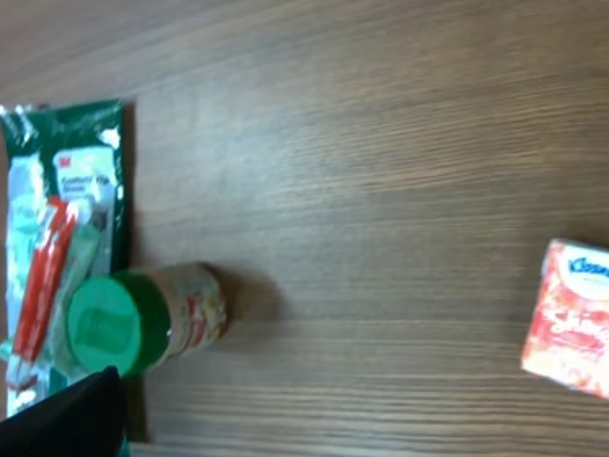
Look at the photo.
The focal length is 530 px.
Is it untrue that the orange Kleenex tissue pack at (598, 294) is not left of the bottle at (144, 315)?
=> no
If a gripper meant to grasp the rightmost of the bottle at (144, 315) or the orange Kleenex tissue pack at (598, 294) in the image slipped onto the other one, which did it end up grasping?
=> the bottle
